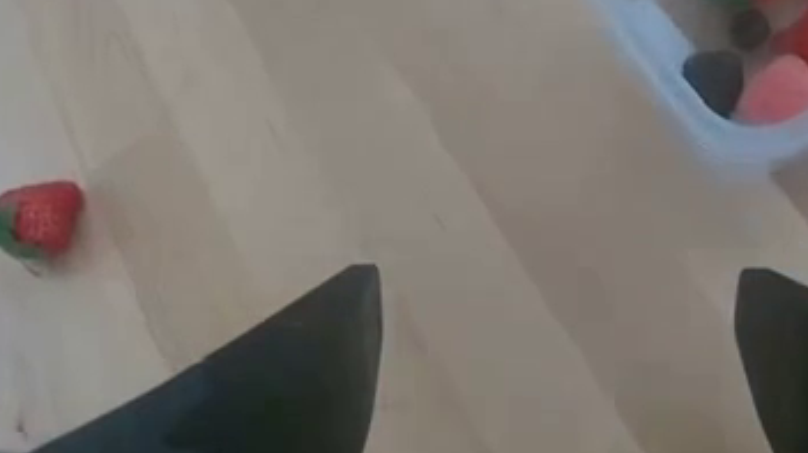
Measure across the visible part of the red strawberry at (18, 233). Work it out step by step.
True size ≈ 3.0 cm
Endpoints: (14, 190), (22, 261)
Apparent size = √((22 - 14)² + (261 - 190)²) = 71 px
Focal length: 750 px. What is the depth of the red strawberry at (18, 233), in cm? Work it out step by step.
Depth = focal length · true size / apparent size = 750 · 3.0 / 71 = 31.7 cm
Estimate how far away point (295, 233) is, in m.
0.305
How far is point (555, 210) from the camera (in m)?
0.288
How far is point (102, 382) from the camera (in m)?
0.301
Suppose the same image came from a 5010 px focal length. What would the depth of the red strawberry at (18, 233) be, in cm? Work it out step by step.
Depth = focal length · true size / apparent size = 5010 · 3.0 / 71 = 211.7 cm
